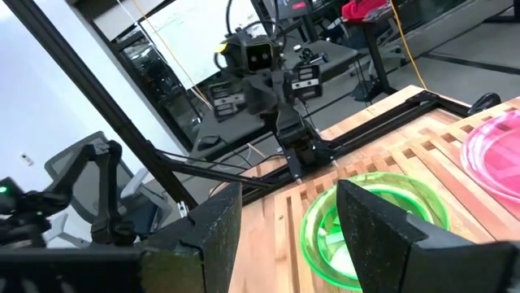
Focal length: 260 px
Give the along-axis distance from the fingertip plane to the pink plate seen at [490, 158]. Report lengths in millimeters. about 179 mm
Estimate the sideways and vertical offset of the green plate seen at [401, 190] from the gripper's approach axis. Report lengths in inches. 6.2 in right / 4.2 in down
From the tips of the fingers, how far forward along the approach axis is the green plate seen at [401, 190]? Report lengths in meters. about 0.190 m
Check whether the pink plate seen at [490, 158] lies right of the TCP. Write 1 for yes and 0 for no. 1
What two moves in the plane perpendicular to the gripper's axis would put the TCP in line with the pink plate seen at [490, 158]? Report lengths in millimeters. 245 mm right / 61 mm down
